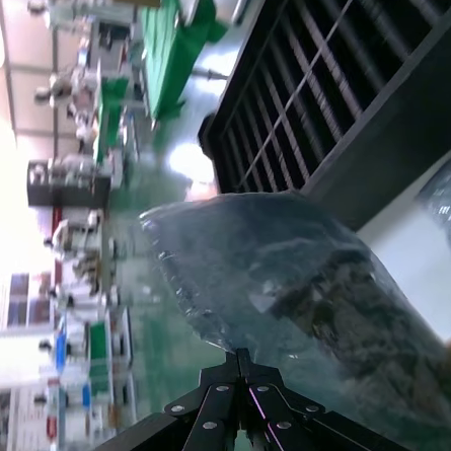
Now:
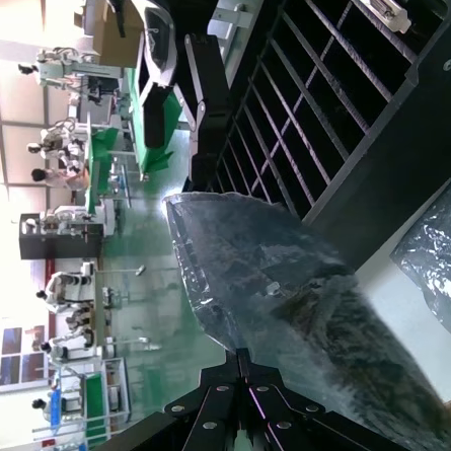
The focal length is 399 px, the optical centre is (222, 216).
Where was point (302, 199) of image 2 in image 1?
[327, 135]
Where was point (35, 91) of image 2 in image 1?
[45, 36]
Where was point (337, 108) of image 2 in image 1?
[374, 38]
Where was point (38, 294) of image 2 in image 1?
[44, 242]
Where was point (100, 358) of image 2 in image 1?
[105, 306]
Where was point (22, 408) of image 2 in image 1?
[29, 349]
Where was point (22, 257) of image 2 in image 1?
[30, 204]
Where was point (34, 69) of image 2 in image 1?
[44, 9]
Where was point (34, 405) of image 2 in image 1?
[41, 346]
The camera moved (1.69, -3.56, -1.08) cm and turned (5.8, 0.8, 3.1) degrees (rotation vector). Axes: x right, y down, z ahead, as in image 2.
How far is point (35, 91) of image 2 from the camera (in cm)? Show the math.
In image 1: (45, 36)
Lens distortion: small
Corrected for the turn = (45, 36) rotated by (-5.8, -0.8, -3.1) degrees = (37, 91)
Disparity in x = 37 − 35 = 2 px, too small to triangulate
Depth ≈ 698.7 cm
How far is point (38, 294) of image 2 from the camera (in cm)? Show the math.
In image 1: (44, 242)
Lens distortion: small
Corrected for the turn = (44, 242) rotated by (-5.8, -0.8, -3.1) degrees = (38, 293)
Disparity in y = 293 − 294 = -1 px, too small to triangulate
Depth ≈ 772.9 cm
